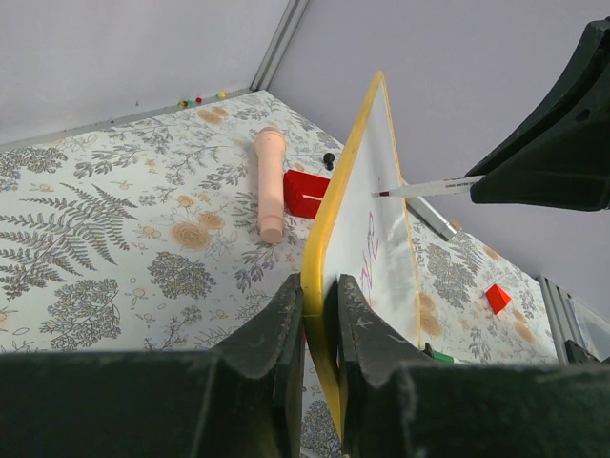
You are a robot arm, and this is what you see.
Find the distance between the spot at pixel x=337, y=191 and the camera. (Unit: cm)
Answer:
16.7 centimeters.
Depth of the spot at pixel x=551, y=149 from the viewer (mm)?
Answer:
240 millimeters.
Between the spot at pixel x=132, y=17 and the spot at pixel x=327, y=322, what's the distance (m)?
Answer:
0.494 meters.
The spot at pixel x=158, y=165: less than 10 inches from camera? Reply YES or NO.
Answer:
NO.
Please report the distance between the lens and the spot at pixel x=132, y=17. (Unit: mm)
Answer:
481 millimeters.
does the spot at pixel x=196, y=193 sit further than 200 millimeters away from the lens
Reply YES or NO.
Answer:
YES.
